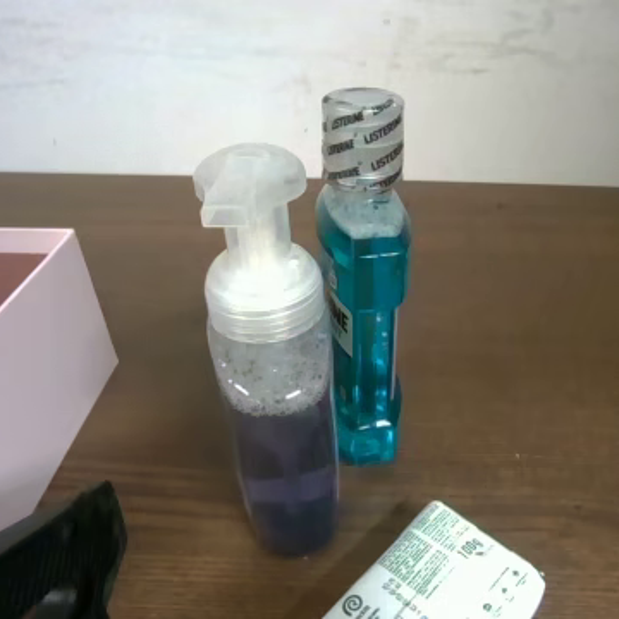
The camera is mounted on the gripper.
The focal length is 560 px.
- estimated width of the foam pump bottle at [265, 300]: 1.6 in.
